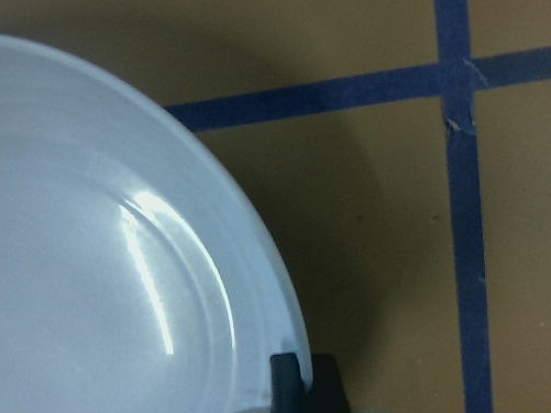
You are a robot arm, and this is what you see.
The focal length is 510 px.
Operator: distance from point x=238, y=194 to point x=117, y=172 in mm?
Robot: 47
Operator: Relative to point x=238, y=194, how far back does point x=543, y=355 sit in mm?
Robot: 26
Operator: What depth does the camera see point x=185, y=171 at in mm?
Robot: 163
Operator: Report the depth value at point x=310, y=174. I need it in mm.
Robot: 171
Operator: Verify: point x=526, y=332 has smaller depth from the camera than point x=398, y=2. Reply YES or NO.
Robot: NO.
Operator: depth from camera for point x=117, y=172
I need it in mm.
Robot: 174
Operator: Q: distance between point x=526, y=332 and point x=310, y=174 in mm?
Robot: 95
